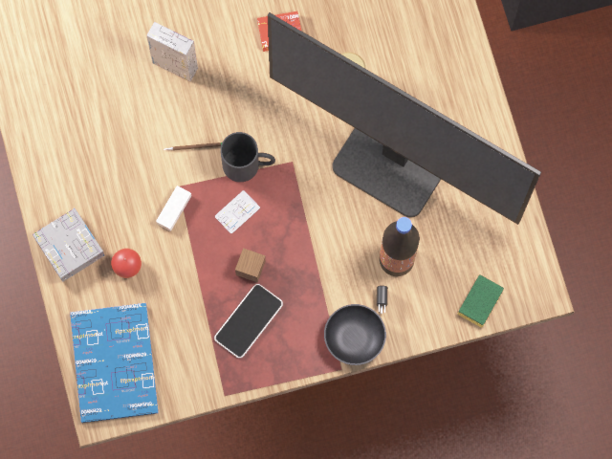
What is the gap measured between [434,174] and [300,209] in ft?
1.018

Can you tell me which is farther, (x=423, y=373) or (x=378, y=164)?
(x=423, y=373)

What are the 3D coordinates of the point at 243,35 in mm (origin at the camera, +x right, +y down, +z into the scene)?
(-138, -428, 4463)

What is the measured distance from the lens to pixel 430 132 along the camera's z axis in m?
4.017

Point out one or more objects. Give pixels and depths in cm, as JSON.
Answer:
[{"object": "box", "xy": [68, 245], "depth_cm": 430.3}, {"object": "plug", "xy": [382, 297], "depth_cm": 428.2}]

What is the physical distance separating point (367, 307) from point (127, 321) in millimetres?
511

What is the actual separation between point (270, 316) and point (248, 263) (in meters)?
0.122

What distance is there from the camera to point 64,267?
429.1 cm

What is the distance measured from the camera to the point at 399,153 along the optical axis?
427.0cm

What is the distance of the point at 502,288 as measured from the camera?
4.290 m

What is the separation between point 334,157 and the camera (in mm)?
4395

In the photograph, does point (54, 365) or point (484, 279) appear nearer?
point (484, 279)

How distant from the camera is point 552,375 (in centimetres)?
509.2

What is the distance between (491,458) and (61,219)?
1.359 m

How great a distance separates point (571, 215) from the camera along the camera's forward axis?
17.046ft

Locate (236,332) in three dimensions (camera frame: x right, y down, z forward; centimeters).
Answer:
(-14.7, 21.8, 428.8)

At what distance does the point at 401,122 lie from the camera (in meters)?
4.072
